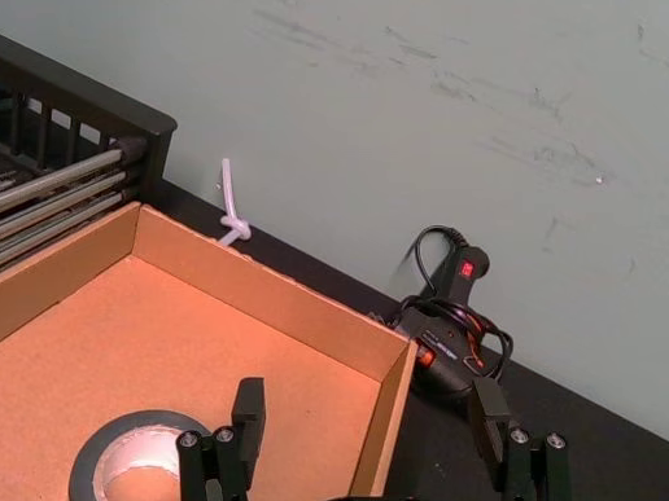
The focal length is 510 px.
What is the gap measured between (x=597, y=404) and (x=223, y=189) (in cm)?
34.4

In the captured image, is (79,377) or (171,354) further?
(171,354)

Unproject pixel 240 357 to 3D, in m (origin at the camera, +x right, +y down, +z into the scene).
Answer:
(-0.055, 0.063, 0.305)

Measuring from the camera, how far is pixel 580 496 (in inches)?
12.06

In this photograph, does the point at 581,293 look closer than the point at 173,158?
Yes

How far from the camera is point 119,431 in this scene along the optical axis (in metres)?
0.220

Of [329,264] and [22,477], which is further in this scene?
[329,264]

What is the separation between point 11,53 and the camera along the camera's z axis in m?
0.333

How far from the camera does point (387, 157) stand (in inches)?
14.82

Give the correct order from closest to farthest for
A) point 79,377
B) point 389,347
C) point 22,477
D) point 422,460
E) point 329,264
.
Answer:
point 22,477 → point 79,377 → point 422,460 → point 389,347 → point 329,264

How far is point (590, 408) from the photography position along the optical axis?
1.250ft

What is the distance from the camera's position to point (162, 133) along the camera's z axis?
316mm

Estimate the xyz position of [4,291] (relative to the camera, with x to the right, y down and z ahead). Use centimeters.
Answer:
(-15.5, 1.9, 24.4)

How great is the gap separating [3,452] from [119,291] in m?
0.114

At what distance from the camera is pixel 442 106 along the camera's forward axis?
0.349m

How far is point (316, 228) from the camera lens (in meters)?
0.420

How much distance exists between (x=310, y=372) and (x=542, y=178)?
0.668 ft

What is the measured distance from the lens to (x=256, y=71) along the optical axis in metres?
0.385

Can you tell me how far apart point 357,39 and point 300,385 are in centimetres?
23.4

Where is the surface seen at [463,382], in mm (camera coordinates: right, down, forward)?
(80, 82, 314)

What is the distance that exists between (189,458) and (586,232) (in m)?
0.306

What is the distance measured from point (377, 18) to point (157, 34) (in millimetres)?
180

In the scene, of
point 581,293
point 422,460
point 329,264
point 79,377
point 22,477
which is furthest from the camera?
point 329,264
